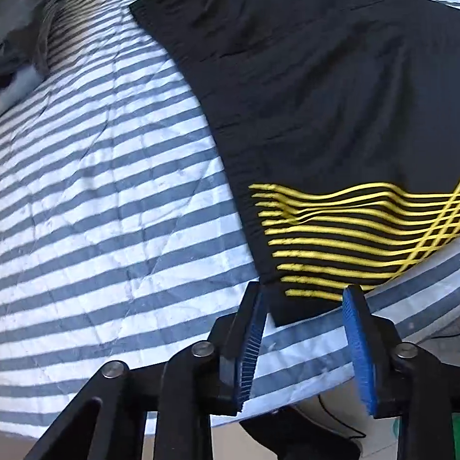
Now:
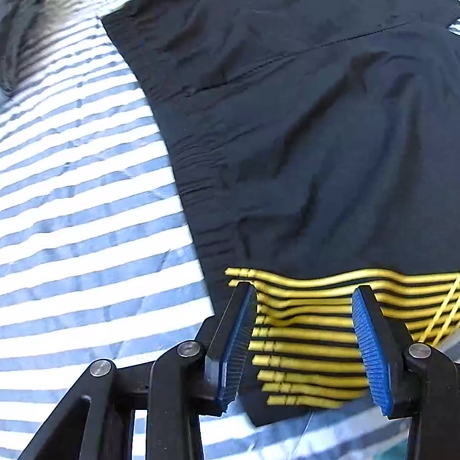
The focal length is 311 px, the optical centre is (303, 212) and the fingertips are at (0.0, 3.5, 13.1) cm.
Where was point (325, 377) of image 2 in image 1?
[338, 268]
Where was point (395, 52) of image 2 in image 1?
[389, 20]
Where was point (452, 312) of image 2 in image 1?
[448, 221]
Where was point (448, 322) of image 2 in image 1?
[444, 228]
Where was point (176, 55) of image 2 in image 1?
[200, 30]
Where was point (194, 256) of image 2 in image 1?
[223, 180]
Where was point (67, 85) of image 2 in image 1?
[100, 62]
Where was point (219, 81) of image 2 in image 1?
[239, 48]
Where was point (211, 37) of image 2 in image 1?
[231, 14]
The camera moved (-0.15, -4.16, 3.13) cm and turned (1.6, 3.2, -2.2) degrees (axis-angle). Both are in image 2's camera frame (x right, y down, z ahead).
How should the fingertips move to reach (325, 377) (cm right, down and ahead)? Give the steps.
Match in image 1: (338, 268)
Lens distortion: too large to triangulate
Depth by eye ≈ 14.1 cm
Right of the camera ≈ 1.1 cm
Down from the camera ≈ 8.4 cm
Offset = (right, down, depth) - fingertips = (1.1, 8.4, 14.1) - (0.0, 3.5, 13.1) = (1.1, 4.9, 1.0) cm
If I closed now, would that point be between the fingertips? no
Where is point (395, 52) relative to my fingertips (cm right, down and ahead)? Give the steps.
Match in image 1: (389, 20)
Lens distortion: too large to triangulate
Depth by eye ≈ 24.5 cm
Right of the camera ≈ 8.3 cm
Down from the camera ≈ -14.4 cm
Offset = (right, down, depth) - fingertips = (8.3, -14.4, 24.5) - (0.0, 3.5, 13.1) = (8.3, -17.9, 11.4) cm
If I closed now, would that point be between the fingertips? no
